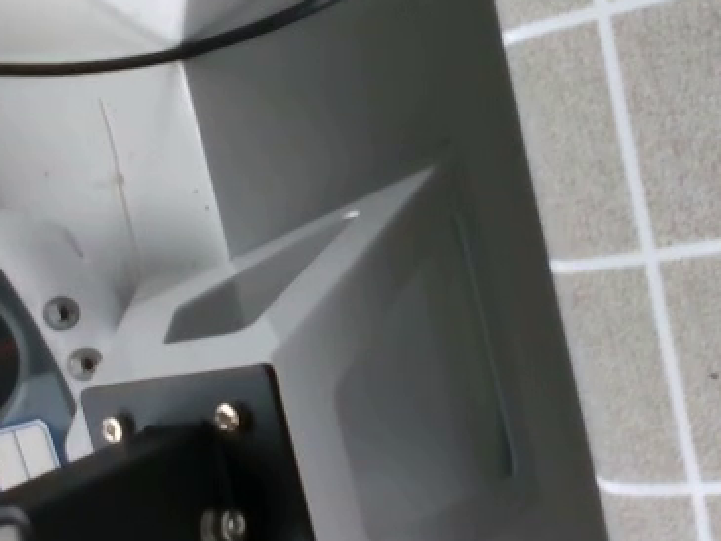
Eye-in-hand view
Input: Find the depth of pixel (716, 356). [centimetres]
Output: 16.8 cm
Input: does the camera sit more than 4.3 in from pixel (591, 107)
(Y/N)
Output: Y
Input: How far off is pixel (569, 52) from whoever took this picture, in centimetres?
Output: 17.5 cm
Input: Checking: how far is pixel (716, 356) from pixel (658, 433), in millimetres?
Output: 14 mm
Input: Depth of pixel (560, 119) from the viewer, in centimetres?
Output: 17.6 cm
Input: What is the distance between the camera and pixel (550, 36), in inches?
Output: 6.9 in
